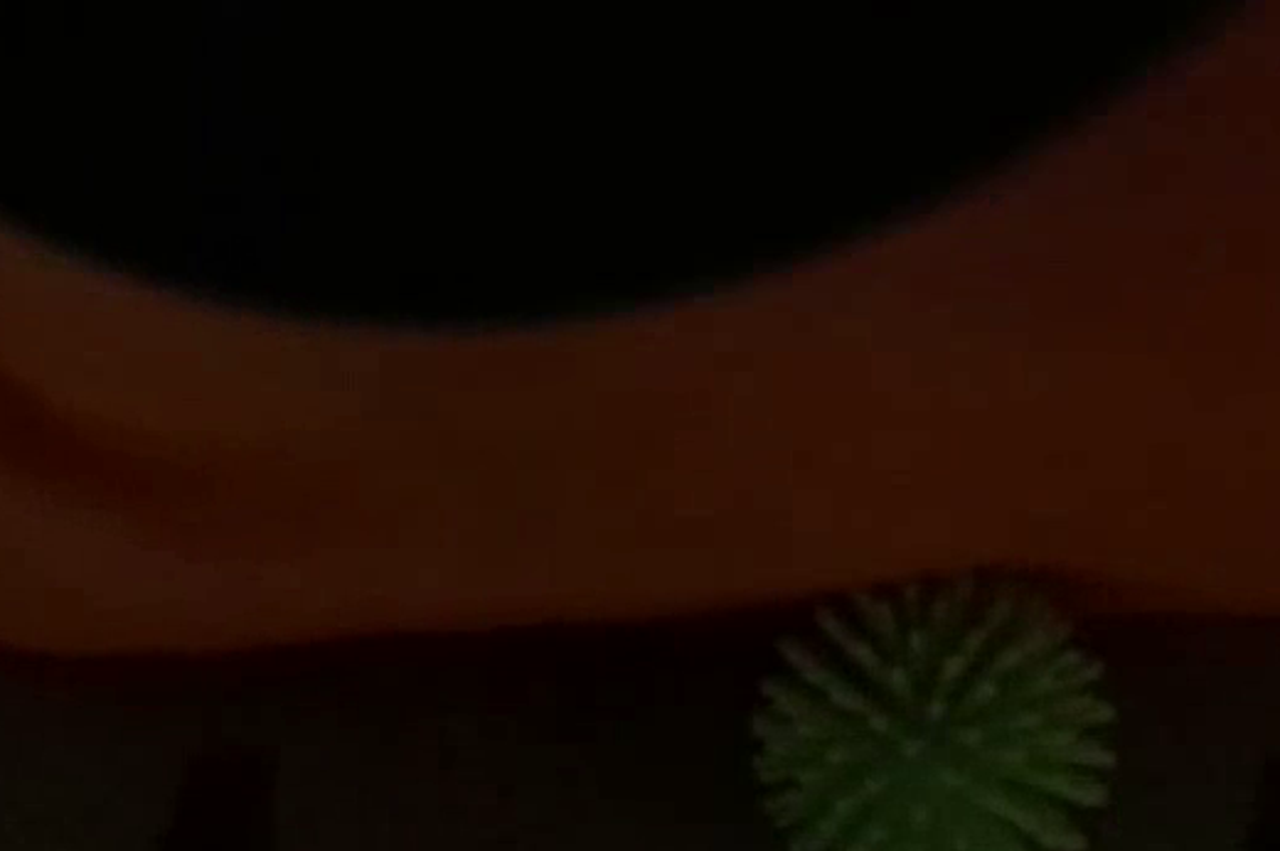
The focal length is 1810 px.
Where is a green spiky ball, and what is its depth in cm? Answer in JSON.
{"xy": [931, 744], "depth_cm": 19.1}
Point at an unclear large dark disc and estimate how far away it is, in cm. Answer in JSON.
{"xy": [449, 18], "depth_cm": 8.6}
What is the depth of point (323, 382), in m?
0.16
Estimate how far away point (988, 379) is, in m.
0.16
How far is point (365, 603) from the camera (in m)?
0.20
